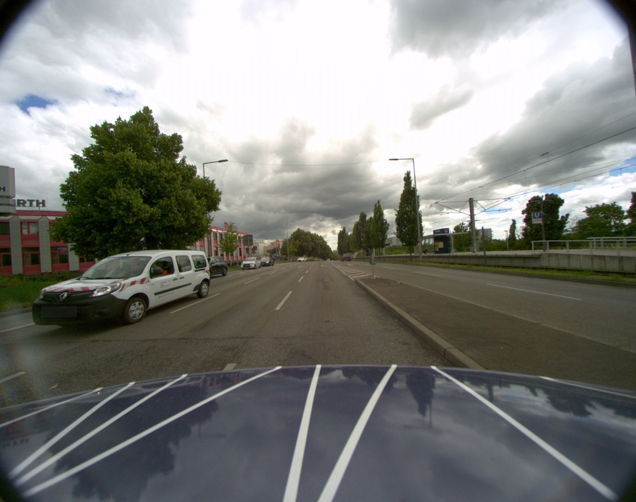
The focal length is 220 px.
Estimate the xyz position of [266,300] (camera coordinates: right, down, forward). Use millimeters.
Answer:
(-1911, 1708, 8094)

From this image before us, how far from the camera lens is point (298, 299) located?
8027mm

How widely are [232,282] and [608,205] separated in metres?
83.9

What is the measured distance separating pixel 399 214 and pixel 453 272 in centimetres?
1240

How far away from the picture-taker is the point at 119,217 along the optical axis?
1209 centimetres

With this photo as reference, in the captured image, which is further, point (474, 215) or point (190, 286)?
point (474, 215)

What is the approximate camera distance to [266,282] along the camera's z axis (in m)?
13.5

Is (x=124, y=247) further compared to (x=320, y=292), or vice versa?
(x=124, y=247)

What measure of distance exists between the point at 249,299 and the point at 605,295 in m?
11.7

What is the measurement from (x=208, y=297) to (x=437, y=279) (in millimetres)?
11142

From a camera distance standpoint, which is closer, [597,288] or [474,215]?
[597,288]

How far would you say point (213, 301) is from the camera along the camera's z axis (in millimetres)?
8268

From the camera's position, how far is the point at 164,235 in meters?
14.9

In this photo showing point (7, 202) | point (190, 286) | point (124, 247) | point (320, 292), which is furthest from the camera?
point (7, 202)

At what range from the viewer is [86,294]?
4.93m

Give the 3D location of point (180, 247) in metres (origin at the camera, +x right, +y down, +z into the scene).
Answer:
(-11.53, -0.49, 18.64)

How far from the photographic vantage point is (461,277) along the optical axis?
12385 millimetres

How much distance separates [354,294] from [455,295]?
3.54 metres

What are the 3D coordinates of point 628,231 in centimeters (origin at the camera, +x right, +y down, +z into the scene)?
(4080, -290, 2943)

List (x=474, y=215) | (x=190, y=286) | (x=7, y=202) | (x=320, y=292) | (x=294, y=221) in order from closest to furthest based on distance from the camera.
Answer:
(x=190, y=286), (x=320, y=292), (x=7, y=202), (x=474, y=215), (x=294, y=221)

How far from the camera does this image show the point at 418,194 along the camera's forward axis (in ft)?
84.0

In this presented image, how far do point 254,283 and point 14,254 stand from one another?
31.0m

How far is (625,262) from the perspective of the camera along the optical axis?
1235cm
